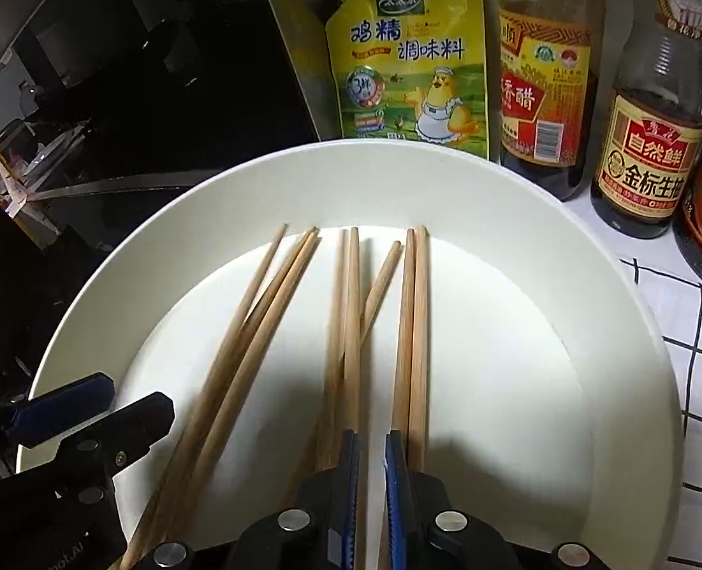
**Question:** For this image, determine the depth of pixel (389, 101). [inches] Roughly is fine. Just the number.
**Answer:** 11

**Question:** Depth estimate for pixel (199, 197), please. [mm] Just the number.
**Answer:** 221

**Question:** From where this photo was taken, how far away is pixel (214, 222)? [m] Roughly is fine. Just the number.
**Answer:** 0.23

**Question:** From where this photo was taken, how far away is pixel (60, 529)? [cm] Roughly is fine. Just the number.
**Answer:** 6

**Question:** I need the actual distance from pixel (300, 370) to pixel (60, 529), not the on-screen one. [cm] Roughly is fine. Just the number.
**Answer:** 14

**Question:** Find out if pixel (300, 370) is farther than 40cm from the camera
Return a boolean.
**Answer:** False

